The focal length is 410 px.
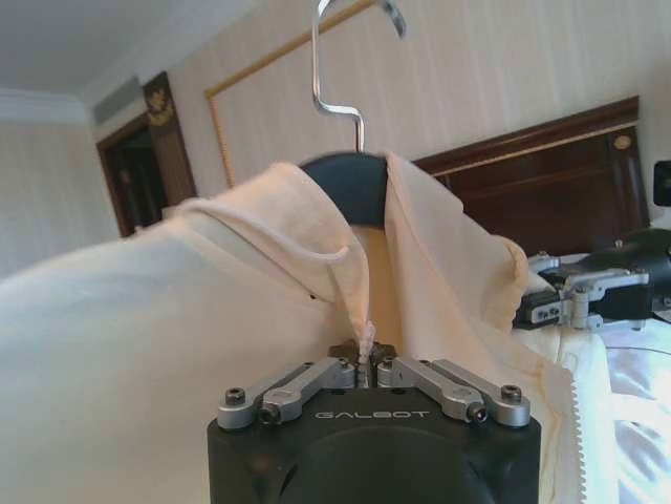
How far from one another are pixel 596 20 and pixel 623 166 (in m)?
0.55

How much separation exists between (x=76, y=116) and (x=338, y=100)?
2.67m

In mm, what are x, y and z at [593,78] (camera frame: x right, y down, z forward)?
(984, -685, 1576)

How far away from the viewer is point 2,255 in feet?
9.69

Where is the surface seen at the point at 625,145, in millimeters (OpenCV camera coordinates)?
(1069, -413, 1525)

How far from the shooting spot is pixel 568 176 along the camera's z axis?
5.400ft

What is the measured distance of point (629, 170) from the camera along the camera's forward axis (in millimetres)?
1535

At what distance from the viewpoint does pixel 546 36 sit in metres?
1.62

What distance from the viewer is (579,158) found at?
1.61m

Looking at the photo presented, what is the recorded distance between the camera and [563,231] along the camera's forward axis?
169.9 centimetres

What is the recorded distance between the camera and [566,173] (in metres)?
1.65

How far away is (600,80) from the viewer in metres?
1.57

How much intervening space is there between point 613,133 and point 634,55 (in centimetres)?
28.1

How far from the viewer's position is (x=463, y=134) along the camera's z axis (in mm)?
1871

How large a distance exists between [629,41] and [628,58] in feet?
0.18

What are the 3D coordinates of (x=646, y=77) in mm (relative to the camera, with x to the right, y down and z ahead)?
(1120, -651, 1492)
